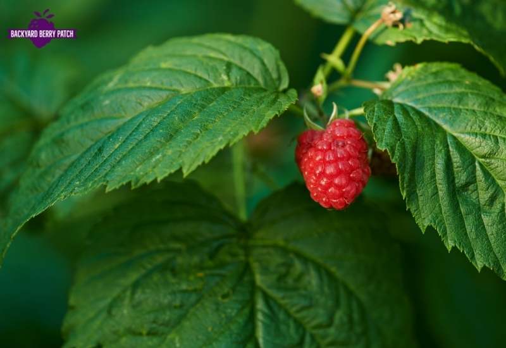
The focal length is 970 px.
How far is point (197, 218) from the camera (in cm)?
26.8
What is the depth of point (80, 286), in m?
0.26
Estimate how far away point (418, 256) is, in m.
0.33
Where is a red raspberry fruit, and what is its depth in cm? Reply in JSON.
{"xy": [333, 163], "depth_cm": 23.5}
